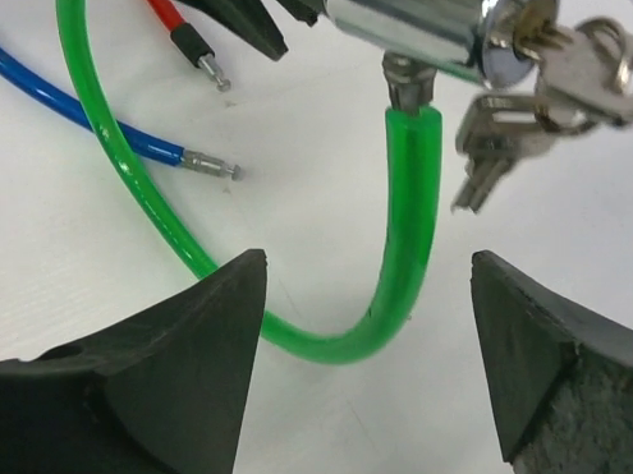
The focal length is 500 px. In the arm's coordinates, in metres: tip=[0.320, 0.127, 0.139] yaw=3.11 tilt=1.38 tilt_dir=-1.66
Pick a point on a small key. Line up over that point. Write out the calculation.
Small key: pixel (565, 54)
Going straight down, the gripper lands at: (367, 263)
Gap right in the image ≈ 0.005 m
Gap up in the image ≈ 0.001 m
Image right, in the arm's axes = (cos(yaw), sin(yaw)) = (cos(3.11), sin(3.11)) = (-1.000, 0.032)
Image up, in the arm's axes = (-sin(yaw), cos(yaw)) = (-0.032, -1.000)
Move = gap right × image right + gap up × image up = 0.005 × (-1.000, 0.032) + 0.001 × (-0.032, -1.000) = (-0.005, -0.001) m
New position = tip + move = (0.320, 0.127) + (-0.005, -0.001) = (0.315, 0.126) m
Distance to move = √((-0.005)² + (-0.001)²) = 0.005 m
Already lined up (within 0.02 m)? 0.005 < 0.02, so yes
